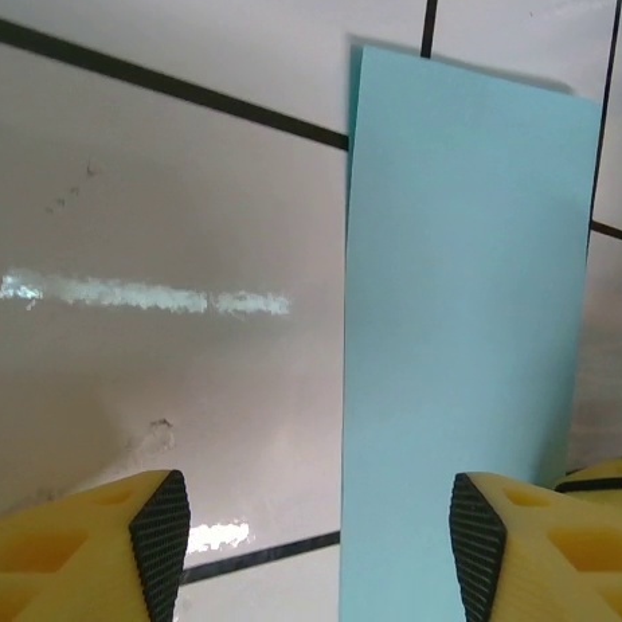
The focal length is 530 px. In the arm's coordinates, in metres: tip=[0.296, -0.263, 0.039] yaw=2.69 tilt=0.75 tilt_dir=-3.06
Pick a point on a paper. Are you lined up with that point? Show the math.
Paper: at (473, 164)
Where the gripper would land if lowered vertically: (232, 445)
Error right in the image ≈ 0.081 m
Error up in the image ≈ 0.067 m
Image right, in the arm's axes = (cos(yaw), sin(yaw)) = (cos(2.69), sin(2.69)) = (-0.900, 0.436)
Image up, in the arm's axes = (-sin(yaw), cos(yaw)) = (-0.436, -0.900)
Move = error right × image right + error up × image up = 0.081 × (-0.900, 0.436) + 0.067 × (-0.436, -0.900) = (-0.102, -0.025) m
New position = tip + move = (0.296, -0.263) + (-0.102, -0.025) = (0.194, -0.288) m
Distance to move = √((-0.102)² + (-0.025)²) = 0.105 m
Lined up (within 0.02 m)? 0.105 ≥ 0.02, so no
